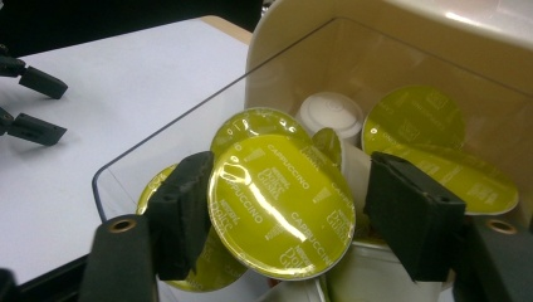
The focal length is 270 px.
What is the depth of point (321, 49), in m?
0.164
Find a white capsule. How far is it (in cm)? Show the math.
Pixel: (329, 113)
Edges: (299, 107), (361, 123)
Size in the image = √((361 - 299)² + (123 - 107)²) = 64 px
Physical size ≈ 3.5 cm
Distance from the camera = focal length × physical size / size in the image = 270 × 3.5 / 64 = 14.8 cm
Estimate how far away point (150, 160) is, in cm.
28.7
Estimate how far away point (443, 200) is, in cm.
6.6
